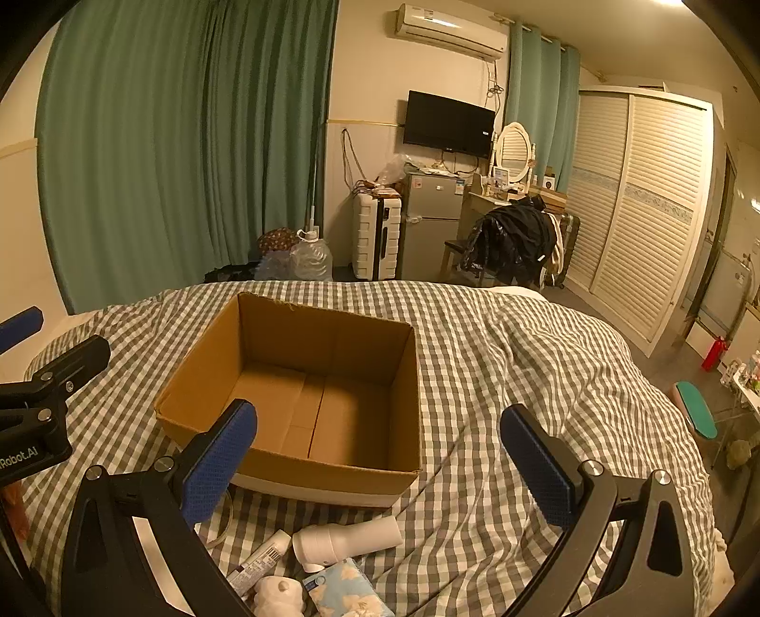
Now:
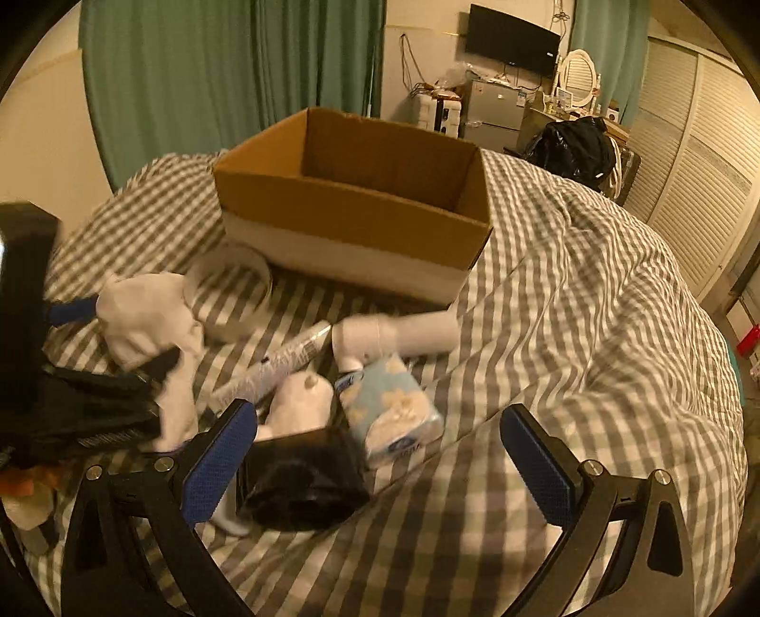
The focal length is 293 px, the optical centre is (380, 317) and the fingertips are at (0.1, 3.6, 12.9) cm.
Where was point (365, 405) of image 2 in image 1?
[331, 606]
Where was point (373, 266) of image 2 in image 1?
[319, 495]
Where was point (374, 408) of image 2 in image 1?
[338, 609]
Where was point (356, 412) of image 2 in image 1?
[324, 609]
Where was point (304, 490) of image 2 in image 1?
out of view
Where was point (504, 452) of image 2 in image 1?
out of view
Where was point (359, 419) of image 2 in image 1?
[328, 614]
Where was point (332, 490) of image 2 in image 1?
out of view
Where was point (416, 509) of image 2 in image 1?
out of view
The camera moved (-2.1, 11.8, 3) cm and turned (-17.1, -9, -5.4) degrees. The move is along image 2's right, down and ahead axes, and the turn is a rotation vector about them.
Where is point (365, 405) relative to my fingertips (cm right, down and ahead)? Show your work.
In image 1: (331, 606)
Lens distortion: too large to triangulate
Depth by eye ≈ 17.9 cm
Right of the camera = (x - centre x) · depth / focal length = (365 - 380) · 17.9 / 293 = -0.9 cm
Down from the camera = (y - centre y) · depth / focal length = (405 - 317) · 17.9 / 293 = 5.4 cm
From the fingertips = (right, down, depth) - fingertips = (-0.9, 5.4, 17.9) - (0.1, 3.6, 12.9) = (-1.0, 1.8, 5.0) cm
Would the fingertips close on that exact spot? no
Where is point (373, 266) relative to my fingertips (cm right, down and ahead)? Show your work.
In image 1: (319, 495)
Lens distortion: too large to triangulate
Depth by eye ≈ 22.4 cm
Right of the camera = (x - centre x) · depth / focal length = (373 - 380) · 22.4 / 293 = -0.5 cm
Down from the camera = (y - centre y) · depth / focal length = (266 - 317) · 22.4 / 293 = -3.9 cm
From the fingertips = (right, down, depth) - fingertips = (-0.5, -3.9, 22.4) - (0.1, 3.6, 12.9) = (-0.6, -7.5, 9.5) cm
Would the fingertips close on that exact spot? no
